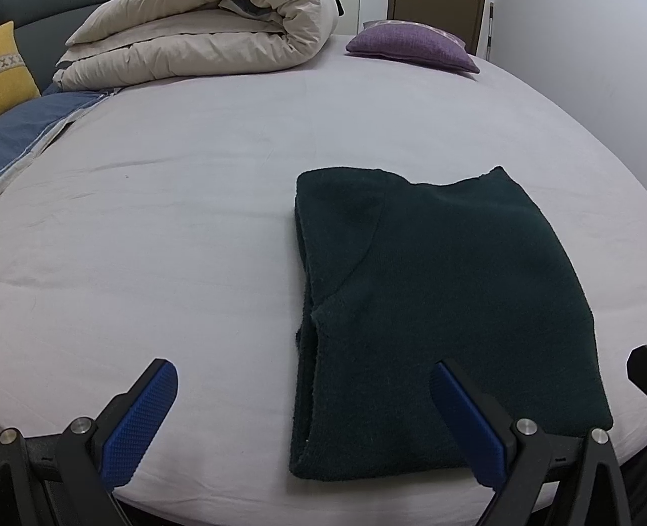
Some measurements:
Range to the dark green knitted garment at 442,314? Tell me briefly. Somewhere near 6.9 in.
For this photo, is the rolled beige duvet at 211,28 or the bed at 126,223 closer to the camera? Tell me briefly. Looks like the bed.
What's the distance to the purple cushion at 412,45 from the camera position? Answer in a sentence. I'd estimate 28.1 in.
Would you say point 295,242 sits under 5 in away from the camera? No.
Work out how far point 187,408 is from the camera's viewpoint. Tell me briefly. Roughly 6.2 in from the viewpoint.
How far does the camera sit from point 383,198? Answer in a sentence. Its depth is about 9.6 in.
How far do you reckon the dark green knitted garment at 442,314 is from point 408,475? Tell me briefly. Roughly 3.8 in.
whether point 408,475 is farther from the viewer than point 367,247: No.
